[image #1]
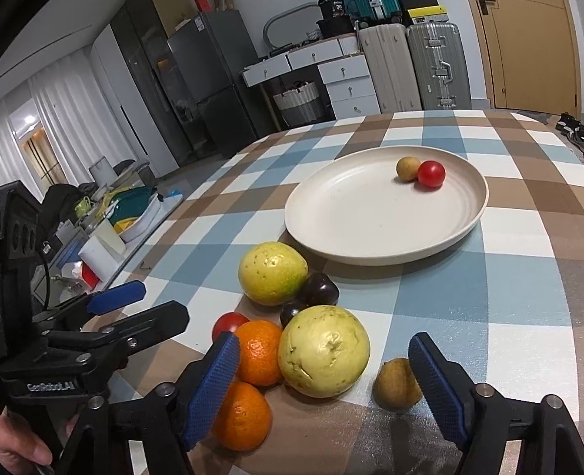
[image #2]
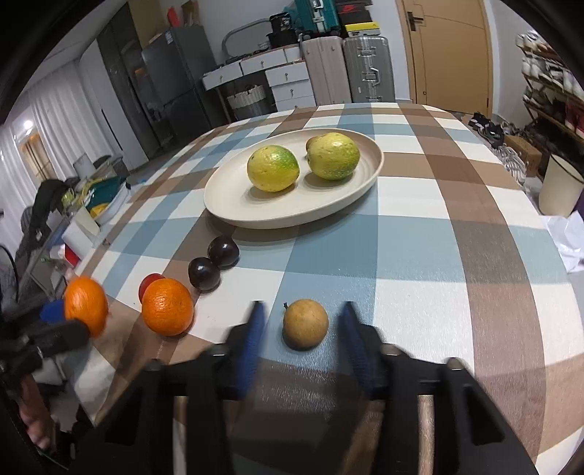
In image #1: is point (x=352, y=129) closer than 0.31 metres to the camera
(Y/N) N
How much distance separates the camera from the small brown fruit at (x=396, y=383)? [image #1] 0.107 metres
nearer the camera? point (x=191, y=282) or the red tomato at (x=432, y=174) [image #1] The red tomato at (x=432, y=174)
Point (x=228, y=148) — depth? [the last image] 0.404 metres
